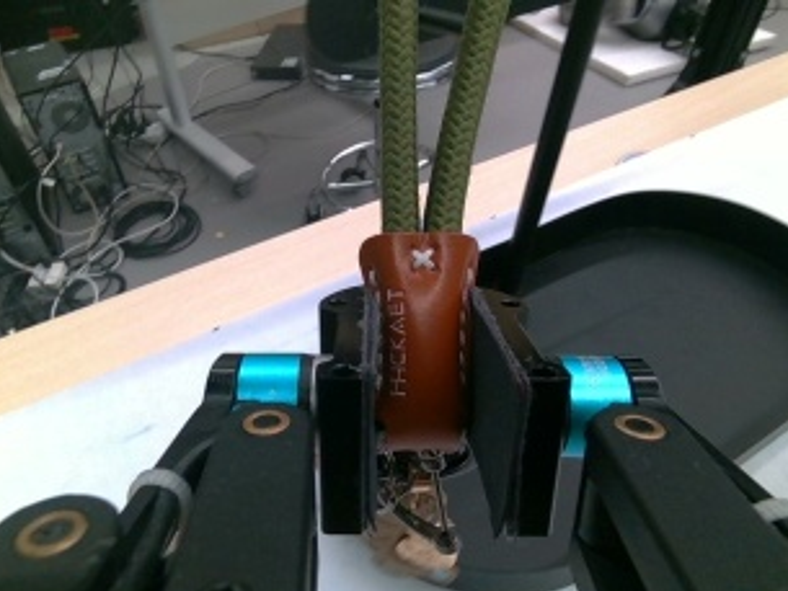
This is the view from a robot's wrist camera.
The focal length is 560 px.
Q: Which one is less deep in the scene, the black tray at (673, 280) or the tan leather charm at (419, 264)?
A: the tan leather charm
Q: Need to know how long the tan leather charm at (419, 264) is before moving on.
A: 1.4 inches
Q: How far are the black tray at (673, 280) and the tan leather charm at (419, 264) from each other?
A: 12.1 inches
